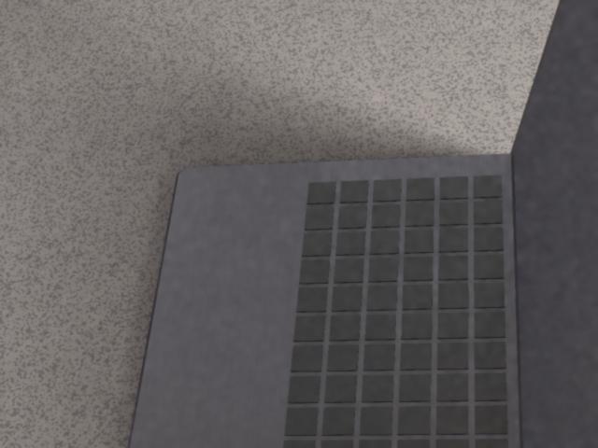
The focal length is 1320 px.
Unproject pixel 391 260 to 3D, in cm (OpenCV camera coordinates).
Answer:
(5.1, 2.0, 72.4)

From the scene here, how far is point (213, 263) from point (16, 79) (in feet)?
0.763

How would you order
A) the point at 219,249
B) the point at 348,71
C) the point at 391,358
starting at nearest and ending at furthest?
the point at 391,358 → the point at 219,249 → the point at 348,71

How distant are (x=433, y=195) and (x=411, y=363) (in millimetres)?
113

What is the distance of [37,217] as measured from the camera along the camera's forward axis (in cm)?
80.2

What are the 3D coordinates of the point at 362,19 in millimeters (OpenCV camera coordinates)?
(42, -135, 872)

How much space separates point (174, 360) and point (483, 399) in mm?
165

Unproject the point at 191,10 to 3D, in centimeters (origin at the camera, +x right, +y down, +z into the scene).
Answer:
(-7.4, -14.6, 90.3)

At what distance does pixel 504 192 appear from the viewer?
0.744 m

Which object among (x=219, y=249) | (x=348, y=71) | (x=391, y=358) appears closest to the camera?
(x=391, y=358)

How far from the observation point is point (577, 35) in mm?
617

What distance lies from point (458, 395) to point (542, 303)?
0.071 meters

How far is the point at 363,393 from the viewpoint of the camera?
67.3cm

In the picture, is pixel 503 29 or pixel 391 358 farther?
pixel 503 29

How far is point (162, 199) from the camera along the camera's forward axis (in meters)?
0.797

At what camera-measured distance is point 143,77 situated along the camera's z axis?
867mm

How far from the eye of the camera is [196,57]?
0.872 metres

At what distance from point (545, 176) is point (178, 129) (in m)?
0.268

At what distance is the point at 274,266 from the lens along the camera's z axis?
2.413 ft

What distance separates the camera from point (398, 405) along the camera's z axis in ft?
2.188

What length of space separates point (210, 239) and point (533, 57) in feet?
0.779

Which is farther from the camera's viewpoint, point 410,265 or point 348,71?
point 348,71

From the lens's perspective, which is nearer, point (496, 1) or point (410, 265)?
point (410, 265)
